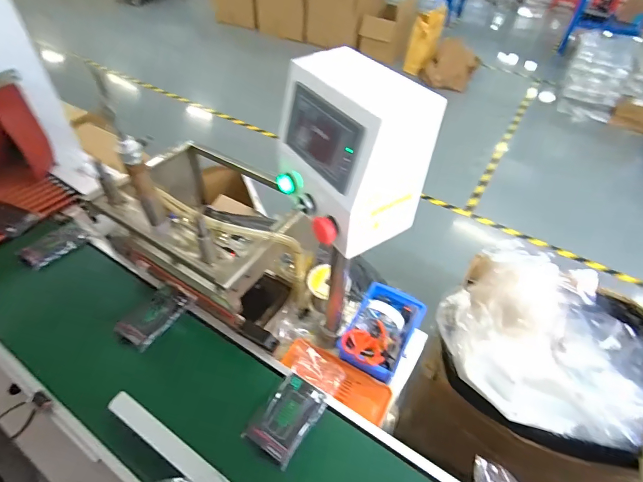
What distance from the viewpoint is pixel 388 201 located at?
47.4 cm

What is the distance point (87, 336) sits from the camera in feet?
4.588

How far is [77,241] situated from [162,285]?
0.885ft

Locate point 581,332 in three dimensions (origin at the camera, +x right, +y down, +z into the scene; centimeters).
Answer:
(71.7, 25.4, 101.4)

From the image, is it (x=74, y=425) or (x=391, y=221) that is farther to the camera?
(x=74, y=425)

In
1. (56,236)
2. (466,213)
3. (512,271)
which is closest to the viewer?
(56,236)

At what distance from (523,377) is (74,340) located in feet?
4.979

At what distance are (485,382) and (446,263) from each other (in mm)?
1124

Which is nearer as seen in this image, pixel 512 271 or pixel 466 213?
pixel 512 271

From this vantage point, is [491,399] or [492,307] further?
[492,307]

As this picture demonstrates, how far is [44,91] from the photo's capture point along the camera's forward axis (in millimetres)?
970

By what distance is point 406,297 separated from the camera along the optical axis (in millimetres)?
858

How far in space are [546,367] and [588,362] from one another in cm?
9.8

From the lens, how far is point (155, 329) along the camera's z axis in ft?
2.457

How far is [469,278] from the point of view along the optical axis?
1.148 metres

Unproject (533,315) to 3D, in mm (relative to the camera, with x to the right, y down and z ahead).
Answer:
(585, 207, 1016)

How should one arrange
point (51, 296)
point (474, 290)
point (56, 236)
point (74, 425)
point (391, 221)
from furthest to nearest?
point (51, 296) → point (474, 290) → point (56, 236) → point (74, 425) → point (391, 221)

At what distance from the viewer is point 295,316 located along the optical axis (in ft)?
2.862

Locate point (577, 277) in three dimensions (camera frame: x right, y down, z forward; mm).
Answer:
(751, 107, 1078)

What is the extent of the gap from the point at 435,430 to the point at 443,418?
58 mm

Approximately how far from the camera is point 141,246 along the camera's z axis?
77.9cm

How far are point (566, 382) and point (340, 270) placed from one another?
0.718 m

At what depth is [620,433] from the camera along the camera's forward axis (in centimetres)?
84.3
